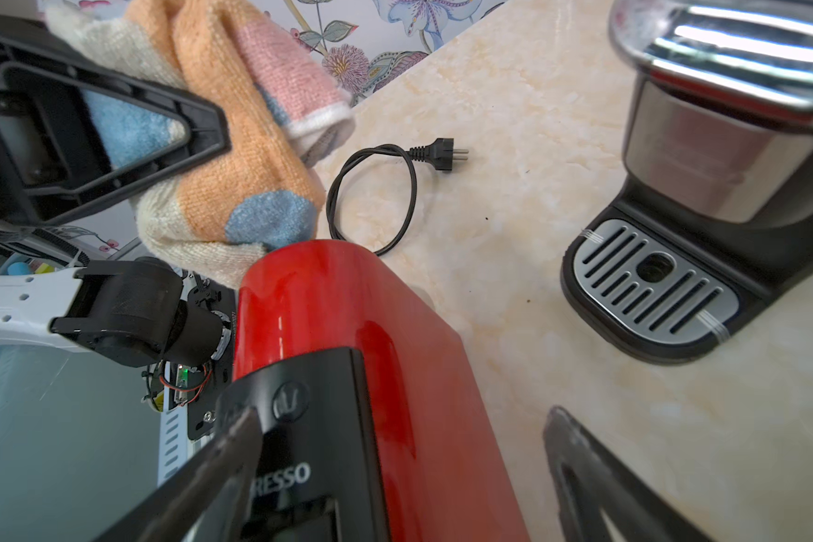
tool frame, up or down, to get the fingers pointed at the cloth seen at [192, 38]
up
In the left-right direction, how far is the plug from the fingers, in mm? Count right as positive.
41
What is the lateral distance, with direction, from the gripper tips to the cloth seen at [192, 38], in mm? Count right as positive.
-69
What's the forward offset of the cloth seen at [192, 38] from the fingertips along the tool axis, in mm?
54
